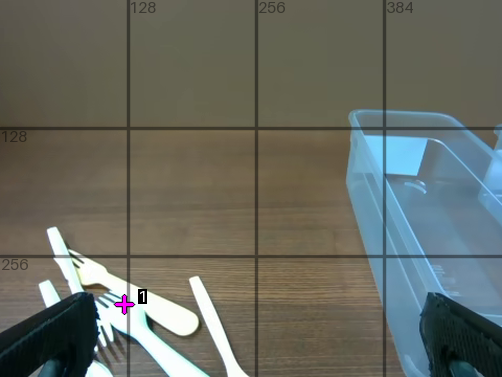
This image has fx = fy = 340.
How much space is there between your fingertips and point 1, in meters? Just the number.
0.221
